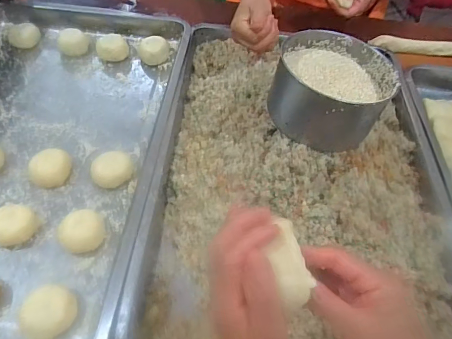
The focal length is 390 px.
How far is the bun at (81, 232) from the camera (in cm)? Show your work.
Opposite edges: (57, 233), (106, 233)
Real size ~ 6.0 cm
Apparent size = 106 - 57 = 49 px
Distance from the camera = focal length * real size / apparent size = 390 * 6.0 / 49 = 47.8 cm
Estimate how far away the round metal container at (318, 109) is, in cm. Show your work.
Opposite edges: (269, 91), (398, 91)
Real size ~ 15.6 cm
Apparent size = 398 - 269 = 129 px
Distance from the camera = focal length * real size / apparent size = 390 * 15.6 / 129 = 47.2 cm
